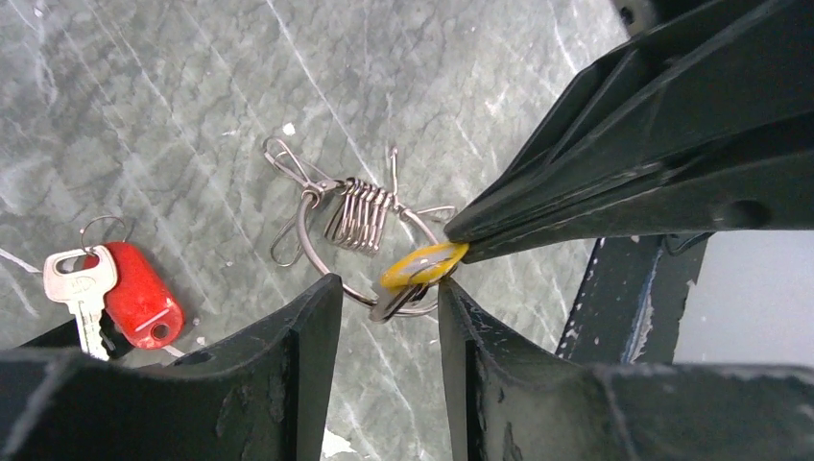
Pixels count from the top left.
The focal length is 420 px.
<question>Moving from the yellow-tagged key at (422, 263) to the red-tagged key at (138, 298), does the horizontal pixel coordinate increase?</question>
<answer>no</answer>
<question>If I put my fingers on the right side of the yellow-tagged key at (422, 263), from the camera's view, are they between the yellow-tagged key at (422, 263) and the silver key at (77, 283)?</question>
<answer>no</answer>
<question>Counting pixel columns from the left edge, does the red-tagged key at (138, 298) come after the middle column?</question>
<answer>no</answer>
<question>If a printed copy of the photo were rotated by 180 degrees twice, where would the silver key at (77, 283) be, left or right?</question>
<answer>left</answer>
